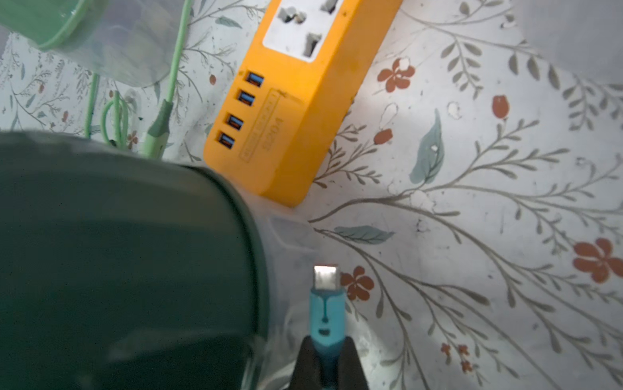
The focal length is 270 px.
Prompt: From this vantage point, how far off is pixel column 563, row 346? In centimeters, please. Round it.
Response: 9 cm

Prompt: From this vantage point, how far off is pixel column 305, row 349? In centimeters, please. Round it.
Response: 9 cm

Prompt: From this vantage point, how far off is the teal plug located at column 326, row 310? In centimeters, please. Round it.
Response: 8 cm

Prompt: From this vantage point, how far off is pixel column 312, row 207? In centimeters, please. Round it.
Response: 14 cm

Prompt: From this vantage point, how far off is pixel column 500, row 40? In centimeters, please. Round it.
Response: 11 cm

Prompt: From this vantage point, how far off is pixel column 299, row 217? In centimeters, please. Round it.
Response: 14 cm

